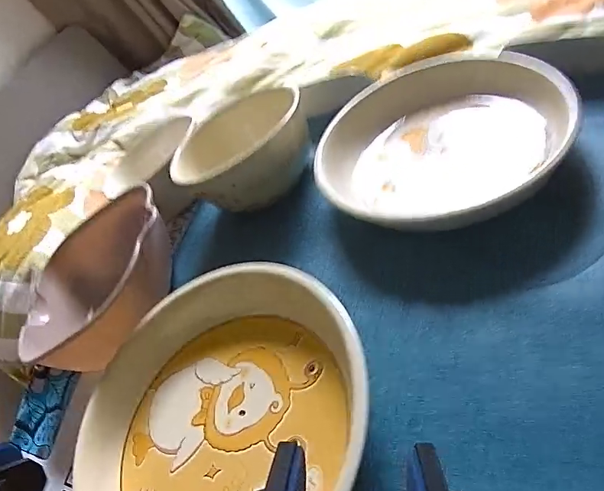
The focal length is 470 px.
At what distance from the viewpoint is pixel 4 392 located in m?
1.18

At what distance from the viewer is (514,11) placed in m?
0.74

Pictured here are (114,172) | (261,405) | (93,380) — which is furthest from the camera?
(114,172)

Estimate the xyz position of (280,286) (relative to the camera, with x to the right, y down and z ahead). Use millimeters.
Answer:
(-11, 22, 250)

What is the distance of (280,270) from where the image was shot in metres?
0.25

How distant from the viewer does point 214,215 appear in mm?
399

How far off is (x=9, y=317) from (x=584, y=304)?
1085mm

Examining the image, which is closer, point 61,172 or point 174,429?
point 174,429

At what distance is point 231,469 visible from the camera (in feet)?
0.72

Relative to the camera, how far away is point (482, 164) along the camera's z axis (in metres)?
0.28

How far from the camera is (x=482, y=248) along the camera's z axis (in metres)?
0.24

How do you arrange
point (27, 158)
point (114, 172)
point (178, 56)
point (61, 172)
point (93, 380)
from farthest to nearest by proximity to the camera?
point (178, 56)
point (27, 158)
point (61, 172)
point (114, 172)
point (93, 380)

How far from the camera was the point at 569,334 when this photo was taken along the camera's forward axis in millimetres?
185

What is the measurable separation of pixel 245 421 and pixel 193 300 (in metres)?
0.08

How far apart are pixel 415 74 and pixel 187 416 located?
0.949 ft

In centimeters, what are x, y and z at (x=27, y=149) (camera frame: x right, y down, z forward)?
(-86.4, -34.2, 128.9)

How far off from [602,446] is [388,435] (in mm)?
96

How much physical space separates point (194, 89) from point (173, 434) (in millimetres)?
1044

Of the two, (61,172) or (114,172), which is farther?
(61,172)

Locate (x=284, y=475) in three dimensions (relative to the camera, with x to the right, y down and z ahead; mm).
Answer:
(-5, 52, 98)

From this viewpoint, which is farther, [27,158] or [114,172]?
[27,158]

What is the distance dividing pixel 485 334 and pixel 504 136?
0.478ft

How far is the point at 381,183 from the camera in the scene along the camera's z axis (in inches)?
12.13
